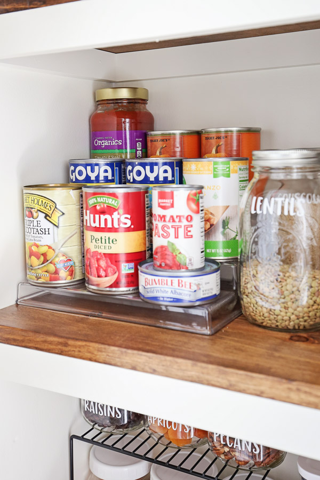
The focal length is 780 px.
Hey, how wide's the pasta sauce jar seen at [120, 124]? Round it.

It measures about 0.09 m.

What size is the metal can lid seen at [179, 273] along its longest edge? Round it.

About 0.09 m, I think.

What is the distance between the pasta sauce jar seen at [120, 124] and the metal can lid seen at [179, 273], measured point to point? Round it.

Roughly 0.26 m.

